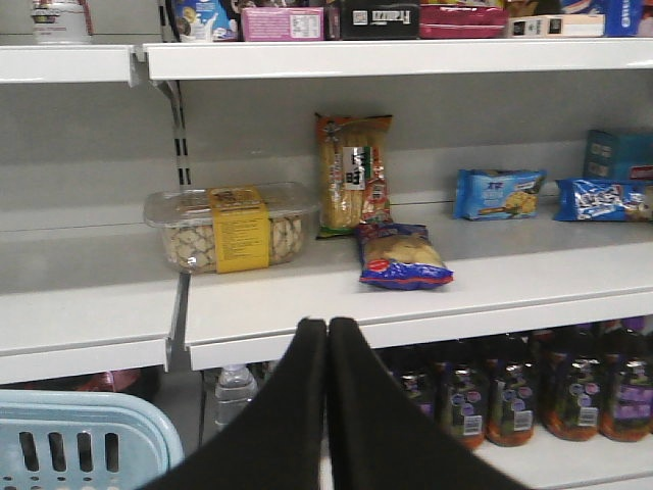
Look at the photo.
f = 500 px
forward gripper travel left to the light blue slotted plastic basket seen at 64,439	15 cm
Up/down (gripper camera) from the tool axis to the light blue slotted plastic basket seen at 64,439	down
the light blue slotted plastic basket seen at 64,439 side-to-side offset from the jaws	16 cm to the left
